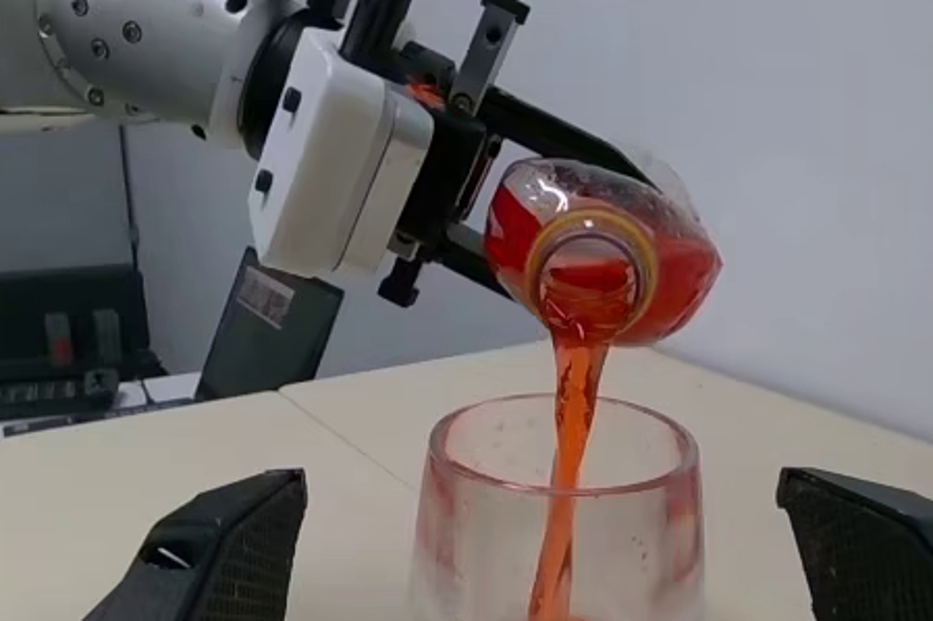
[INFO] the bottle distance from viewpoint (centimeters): 19.0
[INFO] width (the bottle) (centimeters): 5.9
